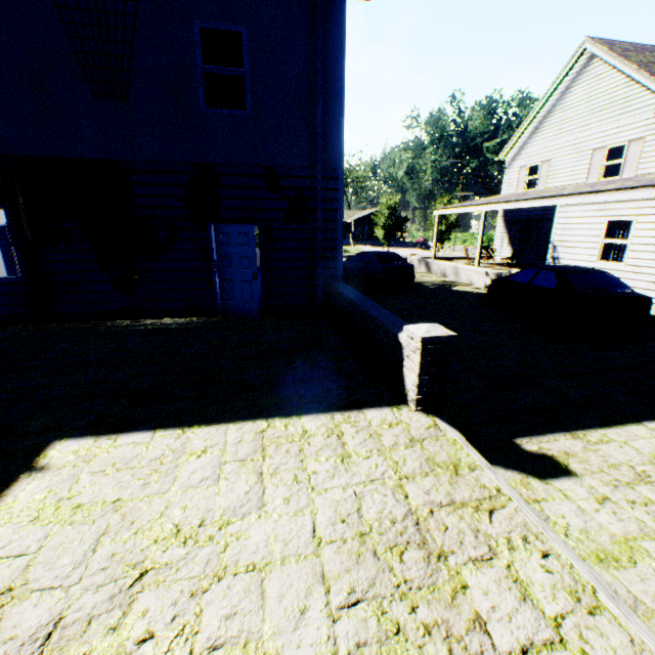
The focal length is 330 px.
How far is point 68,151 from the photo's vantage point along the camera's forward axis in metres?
6.71

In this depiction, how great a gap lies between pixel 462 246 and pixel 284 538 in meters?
81.3

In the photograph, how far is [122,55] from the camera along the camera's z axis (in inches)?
253

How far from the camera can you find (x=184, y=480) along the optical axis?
2871 mm

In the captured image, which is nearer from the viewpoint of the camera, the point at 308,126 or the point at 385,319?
the point at 385,319

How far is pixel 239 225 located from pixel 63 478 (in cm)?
575

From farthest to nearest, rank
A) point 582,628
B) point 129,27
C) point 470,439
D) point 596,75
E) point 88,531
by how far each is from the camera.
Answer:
1. point 596,75
2. point 129,27
3. point 470,439
4. point 88,531
5. point 582,628

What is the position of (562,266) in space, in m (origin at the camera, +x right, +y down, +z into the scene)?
(6.68, -1.73, 9.31)

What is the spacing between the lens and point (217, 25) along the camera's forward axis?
21.6 ft

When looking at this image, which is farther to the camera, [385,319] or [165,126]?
[165,126]

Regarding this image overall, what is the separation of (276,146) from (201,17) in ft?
8.65

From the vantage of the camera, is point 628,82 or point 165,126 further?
point 628,82

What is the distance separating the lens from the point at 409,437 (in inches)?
137

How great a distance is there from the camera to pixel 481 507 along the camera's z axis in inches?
103

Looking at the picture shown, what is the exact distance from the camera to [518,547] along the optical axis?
2.29 metres

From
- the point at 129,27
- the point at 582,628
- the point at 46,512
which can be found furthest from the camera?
the point at 129,27

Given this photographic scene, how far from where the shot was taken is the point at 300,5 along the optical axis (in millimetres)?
6766

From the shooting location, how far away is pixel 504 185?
22844mm

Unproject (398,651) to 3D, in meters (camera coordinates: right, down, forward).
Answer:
(0.37, 1.70, 1.72)

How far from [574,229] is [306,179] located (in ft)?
36.4

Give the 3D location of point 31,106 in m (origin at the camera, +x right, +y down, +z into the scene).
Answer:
(-5.79, -4.31, 6.39)

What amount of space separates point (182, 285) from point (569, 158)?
69.6ft

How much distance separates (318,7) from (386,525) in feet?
29.5
